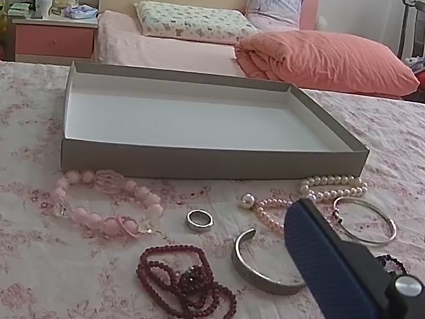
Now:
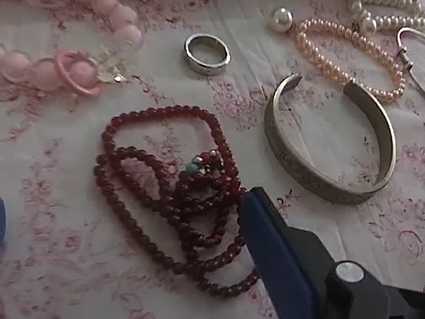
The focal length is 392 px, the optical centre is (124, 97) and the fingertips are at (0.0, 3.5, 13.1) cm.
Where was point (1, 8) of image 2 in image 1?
[80, 190]
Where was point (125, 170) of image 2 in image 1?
[153, 272]
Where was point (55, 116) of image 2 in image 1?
[115, 247]
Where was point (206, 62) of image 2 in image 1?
[199, 224]
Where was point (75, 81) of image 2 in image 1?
[128, 229]
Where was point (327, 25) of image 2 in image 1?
[279, 202]
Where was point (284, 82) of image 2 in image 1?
[243, 233]
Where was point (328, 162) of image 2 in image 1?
[271, 274]
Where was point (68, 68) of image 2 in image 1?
[124, 223]
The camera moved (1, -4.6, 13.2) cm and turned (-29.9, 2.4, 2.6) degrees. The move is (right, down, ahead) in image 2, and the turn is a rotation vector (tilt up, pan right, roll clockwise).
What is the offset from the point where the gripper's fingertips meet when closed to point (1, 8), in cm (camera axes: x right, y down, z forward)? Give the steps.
In image 1: (80, 190)
Lens distortion: too large to triangulate
Depth ≈ 18.3 cm
Right of the camera ≈ -6.1 cm
Down from the camera ≈ -4.4 cm
Offset = (right, down, depth) − fingertips = (-6.1, -4.4, 18.3) − (0.0, 3.5, 13.1) = (-6.1, -7.9, 5.2) cm
Between the fingers? no
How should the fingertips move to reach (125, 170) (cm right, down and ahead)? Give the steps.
In image 1: (153, 272)
Lens distortion: too large to triangulate
Depth ≈ 13.5 cm
Right of the camera = (x − centre x) × depth / focal length = (125 − 124) × 13.5 / 392 = 0.0 cm
Down from the camera = (y − centre y) × depth / focal length = (170 − 97) × 13.5 / 392 = 2.5 cm
Offset = (right, down, depth) − fingertips = (0.0, 2.5, 13.5) − (0.0, 3.5, 13.1) = (0.0, -1.0, 0.4) cm
Between the fingers? maybe
